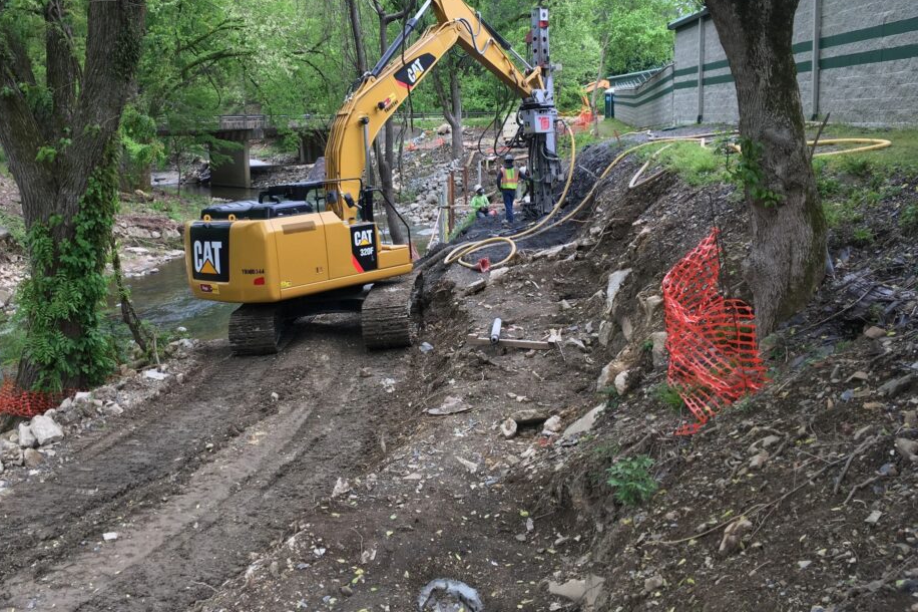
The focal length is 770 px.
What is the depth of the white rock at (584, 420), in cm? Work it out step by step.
Edges: (562, 438), (605, 406)
True span ~ 39.7 cm
Span in pixels = sqrt((605 - 562)**2 + (438 - 406)**2) = 54 px
Depth = focal length * true span / span in pixels = 770 * 39.7 / 54 = 566.1 cm
